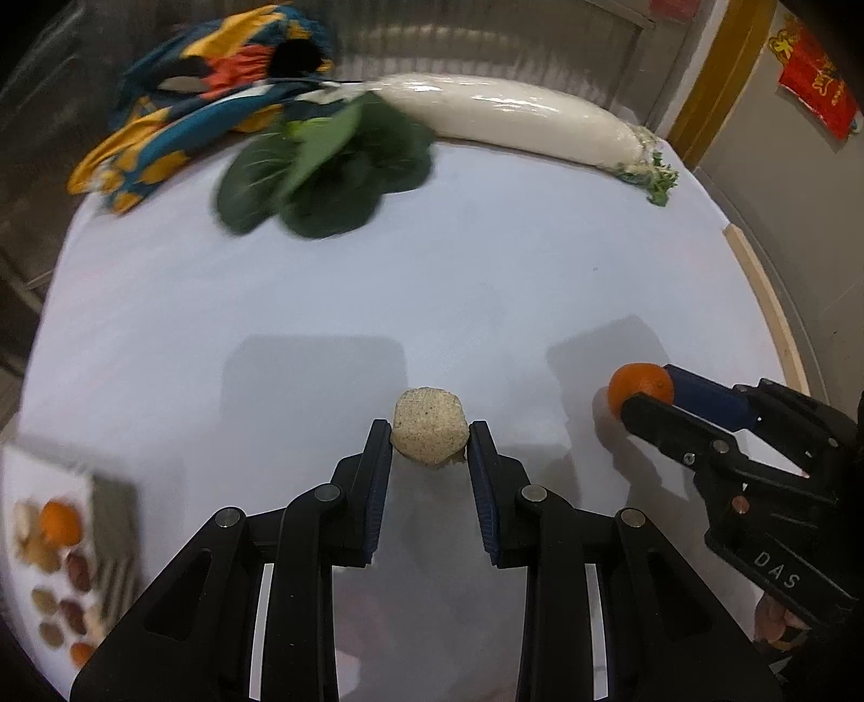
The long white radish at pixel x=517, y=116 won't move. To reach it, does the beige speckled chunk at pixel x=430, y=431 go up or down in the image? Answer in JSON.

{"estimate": "up"}

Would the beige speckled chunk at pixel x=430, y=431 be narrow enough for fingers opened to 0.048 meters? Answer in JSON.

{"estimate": true}

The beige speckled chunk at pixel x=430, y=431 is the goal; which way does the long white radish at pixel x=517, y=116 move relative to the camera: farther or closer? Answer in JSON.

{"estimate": "closer"}

